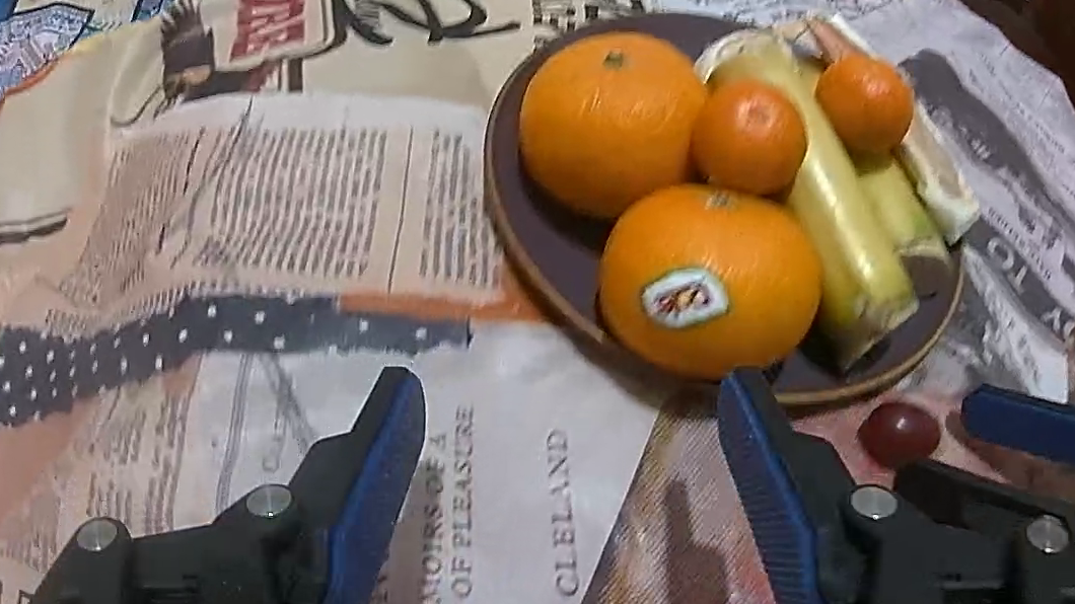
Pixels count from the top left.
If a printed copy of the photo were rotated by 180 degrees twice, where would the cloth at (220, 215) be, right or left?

Left.

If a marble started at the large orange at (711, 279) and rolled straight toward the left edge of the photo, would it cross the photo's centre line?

Yes.

